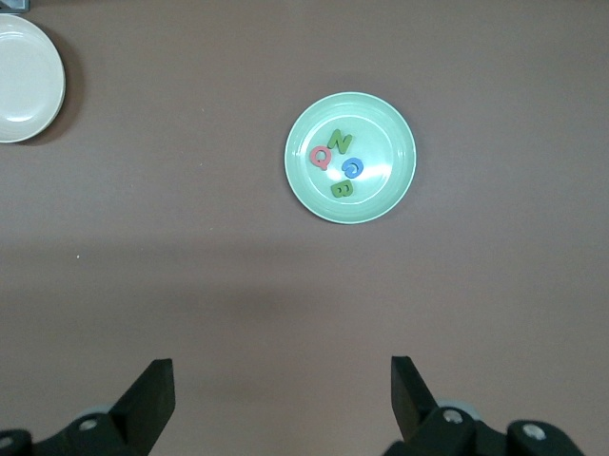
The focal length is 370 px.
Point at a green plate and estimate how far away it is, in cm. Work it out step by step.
Location: (349, 147)
Opposite edges: (284, 158), (415, 158)
Span in pixels = 415 − 284 = 131 px
Physical span ≈ 19.7 cm
Distance = focal length × physical span ÷ span in pixels = 370 × 19.7 ÷ 131 = 55.6 cm
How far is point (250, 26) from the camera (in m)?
0.577
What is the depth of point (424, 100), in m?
0.568
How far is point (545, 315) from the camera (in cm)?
57.5
